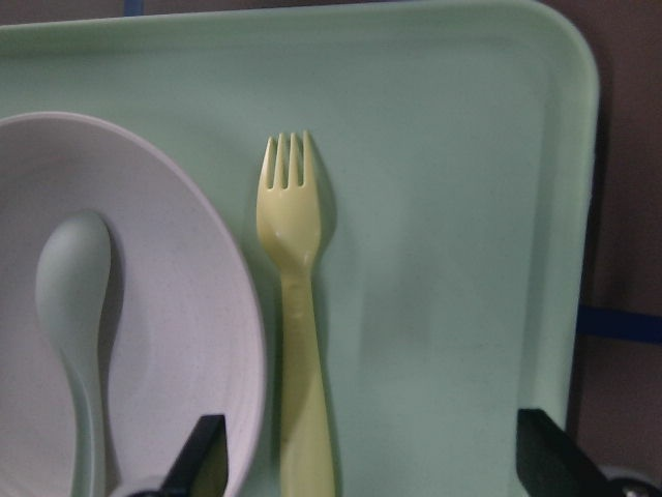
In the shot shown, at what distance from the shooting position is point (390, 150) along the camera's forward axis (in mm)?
184

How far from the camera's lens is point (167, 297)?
20.4cm

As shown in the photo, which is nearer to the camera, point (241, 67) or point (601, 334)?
point (601, 334)

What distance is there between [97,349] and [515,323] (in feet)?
0.566

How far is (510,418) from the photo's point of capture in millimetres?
176

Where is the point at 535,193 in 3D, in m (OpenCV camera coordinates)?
(0.072, -0.020, 0.171)

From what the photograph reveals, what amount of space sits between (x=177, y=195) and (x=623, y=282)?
0.168 m

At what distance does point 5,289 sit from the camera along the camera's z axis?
0.224 metres

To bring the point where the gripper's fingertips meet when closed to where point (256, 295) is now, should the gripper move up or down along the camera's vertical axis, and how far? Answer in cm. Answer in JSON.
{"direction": "up", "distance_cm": 4.2}

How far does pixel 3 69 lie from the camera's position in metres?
0.227

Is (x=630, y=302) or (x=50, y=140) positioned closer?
(x=630, y=302)

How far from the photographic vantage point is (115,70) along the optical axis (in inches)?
8.34

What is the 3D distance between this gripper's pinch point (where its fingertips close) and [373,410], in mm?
29

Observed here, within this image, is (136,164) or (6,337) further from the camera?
(6,337)

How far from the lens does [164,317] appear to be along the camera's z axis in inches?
8.05

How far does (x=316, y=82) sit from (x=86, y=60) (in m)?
0.109

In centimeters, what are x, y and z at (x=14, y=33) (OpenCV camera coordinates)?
(-14.7, -10.1, 22.1)

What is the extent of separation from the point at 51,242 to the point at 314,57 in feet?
0.441

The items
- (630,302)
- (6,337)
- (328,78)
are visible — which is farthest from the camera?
(6,337)

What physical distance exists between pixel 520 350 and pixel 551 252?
37mm

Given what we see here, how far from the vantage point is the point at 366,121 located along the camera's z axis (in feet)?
0.608

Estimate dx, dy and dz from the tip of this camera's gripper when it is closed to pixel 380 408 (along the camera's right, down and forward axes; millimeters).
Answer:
(6, 4, 28)

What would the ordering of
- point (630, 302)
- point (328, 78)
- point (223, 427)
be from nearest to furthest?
point (223, 427) → point (630, 302) → point (328, 78)

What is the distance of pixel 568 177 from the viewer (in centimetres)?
16.6

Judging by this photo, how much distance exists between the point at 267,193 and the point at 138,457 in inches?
5.19

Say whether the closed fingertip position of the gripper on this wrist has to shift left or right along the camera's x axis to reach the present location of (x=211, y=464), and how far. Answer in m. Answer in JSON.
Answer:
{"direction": "left", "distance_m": 0.044}

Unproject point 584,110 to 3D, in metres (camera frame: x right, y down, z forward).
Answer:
(0.086, -0.047, 0.162)
